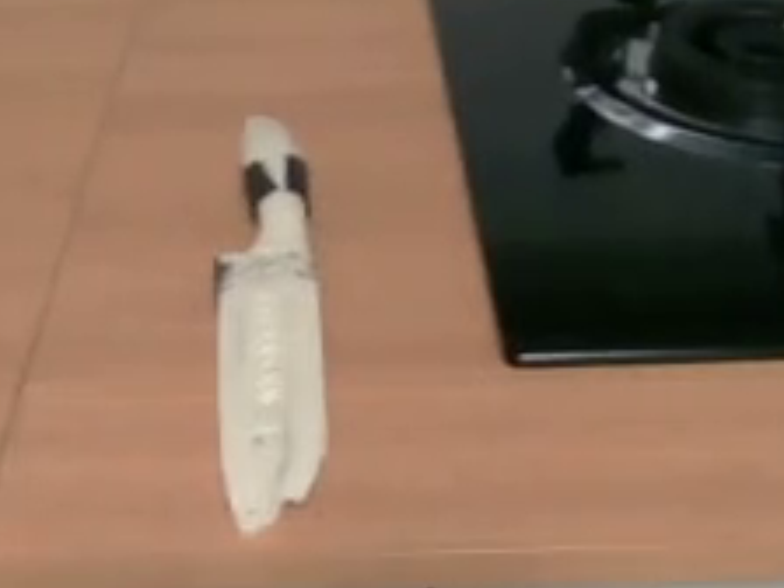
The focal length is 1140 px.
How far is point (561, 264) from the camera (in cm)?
47.7
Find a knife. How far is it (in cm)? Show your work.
Location: (264, 278)
Endpoints: (218, 325), (320, 325)
Size in the image = 320 − 218 = 102 px
True size ≈ 3.9 cm
Distance from the camera = focal length × true size ÷ size in the image = 1140 × 3.9 ÷ 102 = 43.6 cm
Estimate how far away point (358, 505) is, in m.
0.390
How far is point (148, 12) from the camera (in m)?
0.681
